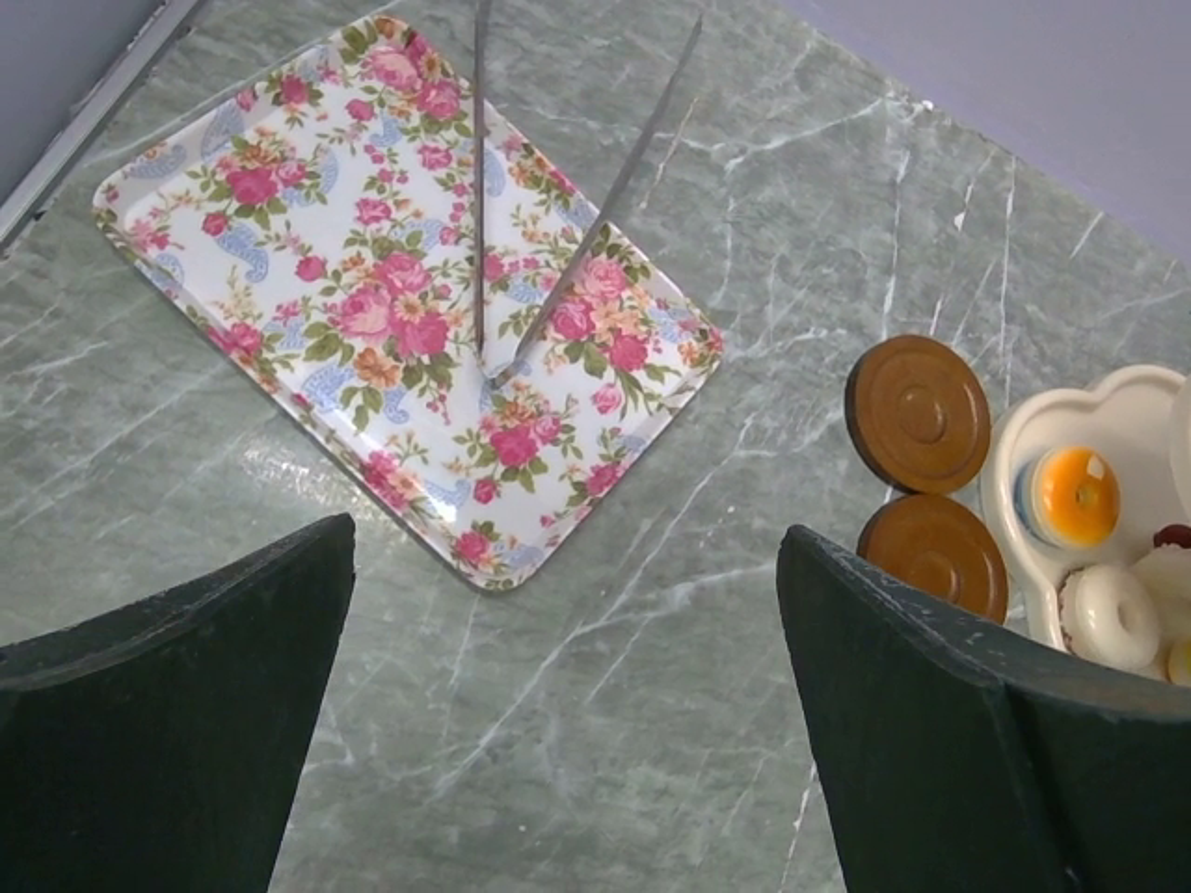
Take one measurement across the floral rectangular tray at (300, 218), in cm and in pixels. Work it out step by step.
Real span ≈ 30.1 cm
Edges: (228, 102), (616, 482)
Span in pixels = √((616 - 228)² + (482 - 102)²) = 543 px
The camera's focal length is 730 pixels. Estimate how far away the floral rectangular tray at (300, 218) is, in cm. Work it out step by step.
Depth = focal length · real span / span in pixels = 730 · 30.1 / 543 = 40.5 cm
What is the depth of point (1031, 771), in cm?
6.2
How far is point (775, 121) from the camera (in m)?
0.518
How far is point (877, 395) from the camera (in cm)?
47.8
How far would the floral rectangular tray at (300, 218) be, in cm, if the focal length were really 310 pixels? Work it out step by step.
Depth = focal length · real span / span in pixels = 310 · 30.1 / 543 = 17.2 cm
